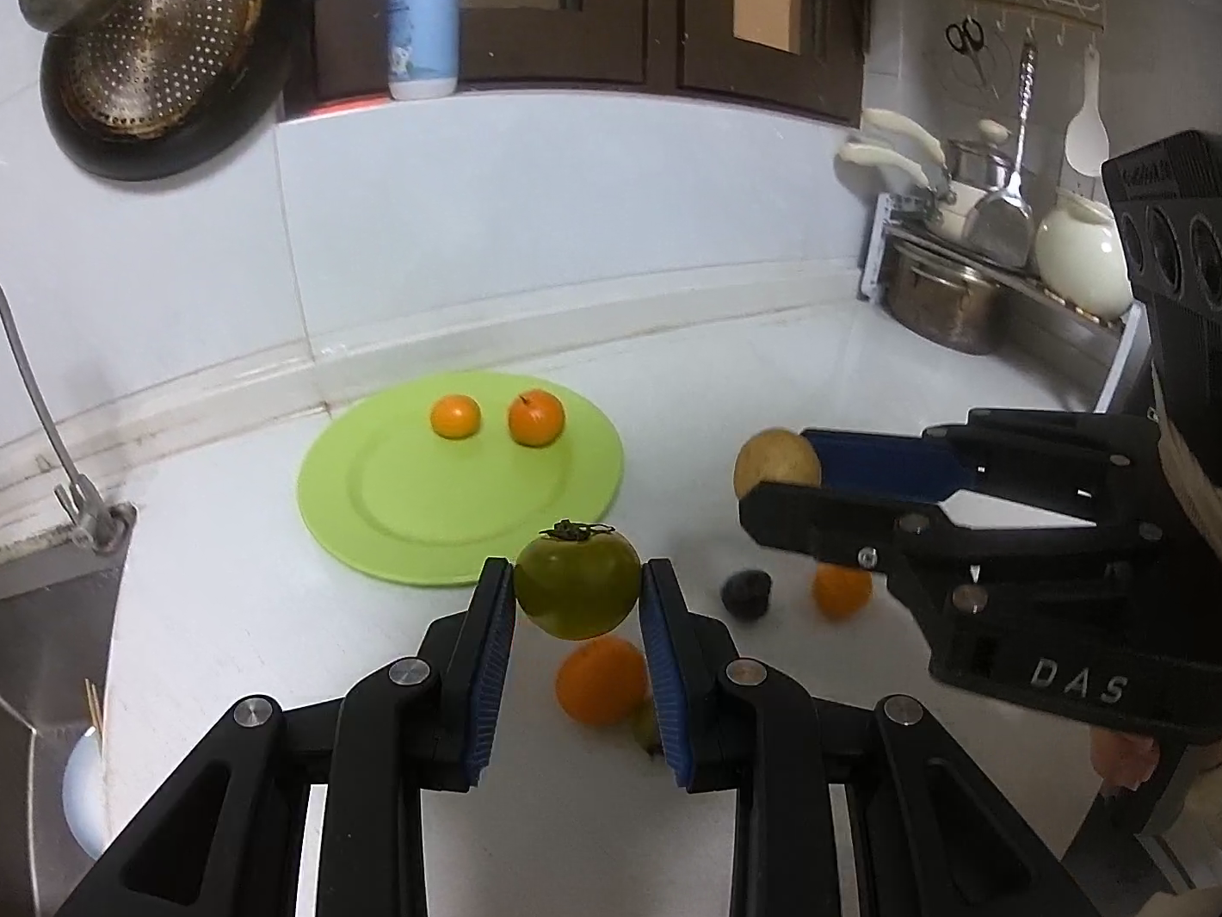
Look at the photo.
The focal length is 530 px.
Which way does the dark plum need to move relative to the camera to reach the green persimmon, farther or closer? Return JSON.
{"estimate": "closer"}
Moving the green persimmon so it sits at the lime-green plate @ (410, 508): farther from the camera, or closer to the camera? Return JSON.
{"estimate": "farther"}
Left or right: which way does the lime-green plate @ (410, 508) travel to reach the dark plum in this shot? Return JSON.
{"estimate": "right"}
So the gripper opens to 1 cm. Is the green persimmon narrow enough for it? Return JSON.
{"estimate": false}
